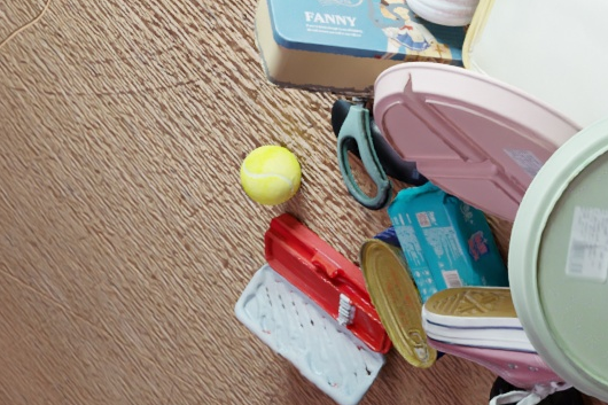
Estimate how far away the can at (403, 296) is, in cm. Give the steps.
Edge pixels: (371, 239), (424, 368)
Real size ~ 14.5 cm
Size in the image = sqrt((424 - 371)**2 + (368 - 239)**2) = 139 px
Focal length ~ 1050 px
Depth = focal length * real size / size in the image = 1050 * 14.5 / 139 = 109.5 cm
